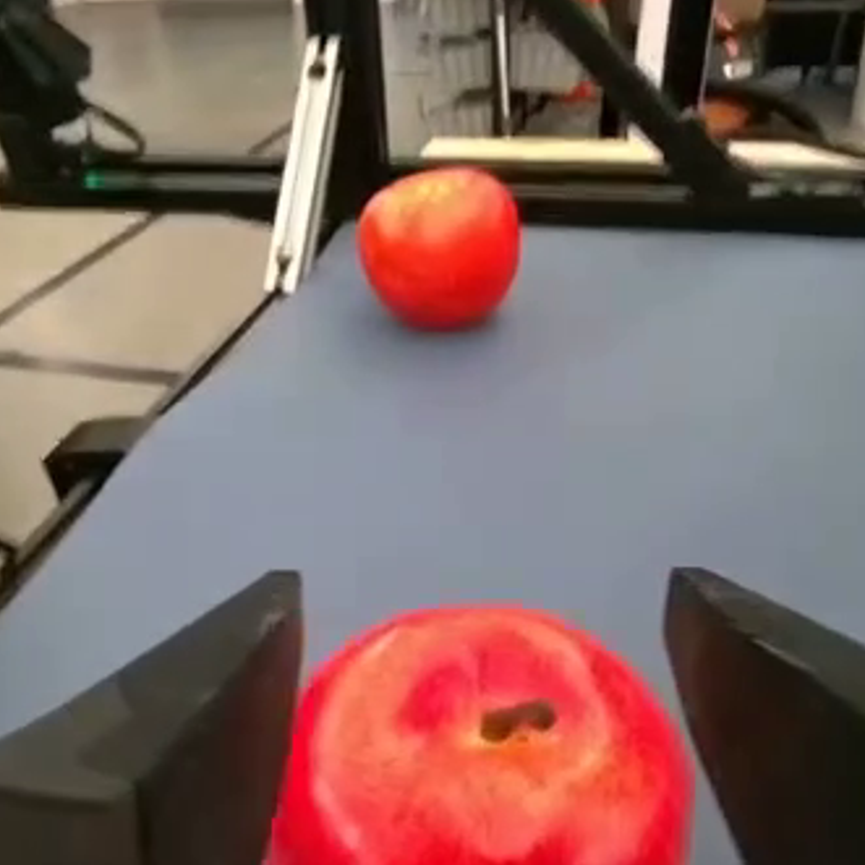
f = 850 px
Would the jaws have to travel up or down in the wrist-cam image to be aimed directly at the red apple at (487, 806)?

down

